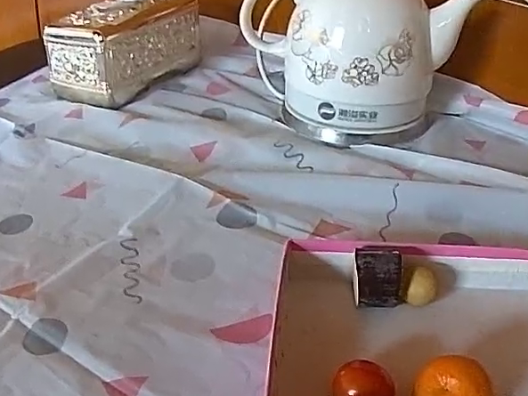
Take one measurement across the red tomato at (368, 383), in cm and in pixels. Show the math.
Real size ~ 3.1 cm
Opposite edges: (333, 377), (394, 388)
Apparent size = sqrt((394 - 333)**2 + (388 - 377)**2) = 62 px
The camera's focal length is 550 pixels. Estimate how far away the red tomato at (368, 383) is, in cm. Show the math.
Distance = focal length * real size / apparent size = 550 * 3.1 / 62 = 27.5 cm
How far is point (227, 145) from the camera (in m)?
0.486
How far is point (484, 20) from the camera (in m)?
0.547
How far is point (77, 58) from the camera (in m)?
0.533
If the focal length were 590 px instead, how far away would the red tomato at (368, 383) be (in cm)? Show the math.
Distance = focal length * real size / apparent size = 590 * 3.1 / 62 = 29.5 cm
